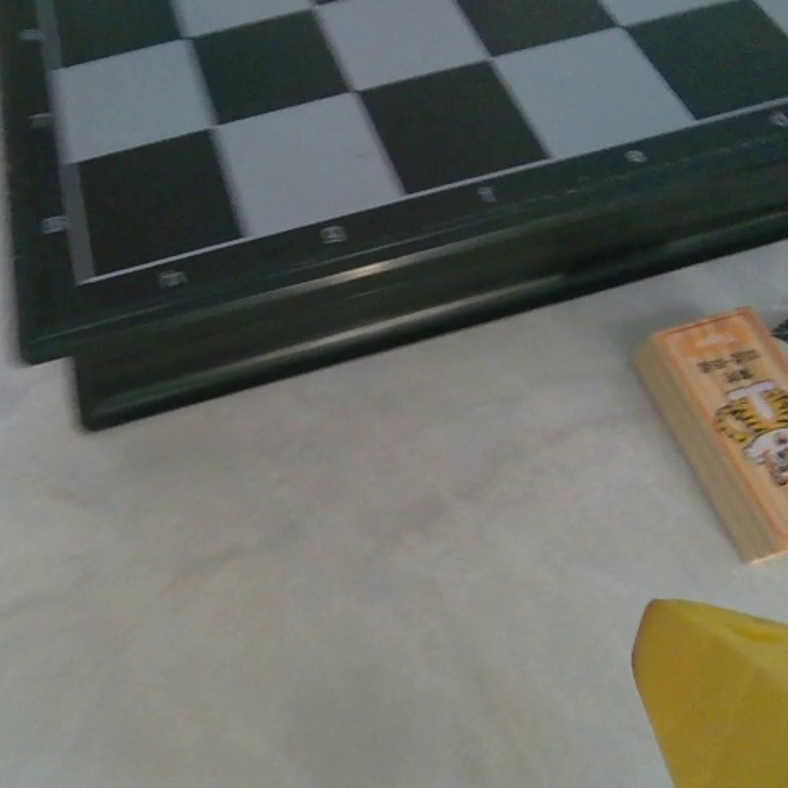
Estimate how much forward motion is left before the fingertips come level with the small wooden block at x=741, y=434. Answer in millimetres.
66 millimetres
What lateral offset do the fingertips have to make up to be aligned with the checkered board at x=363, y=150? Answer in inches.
right 0.6 inches
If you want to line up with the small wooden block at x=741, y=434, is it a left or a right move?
right
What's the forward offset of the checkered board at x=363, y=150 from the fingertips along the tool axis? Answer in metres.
0.109 metres
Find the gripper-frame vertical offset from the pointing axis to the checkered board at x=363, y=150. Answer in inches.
up 2.2 inches
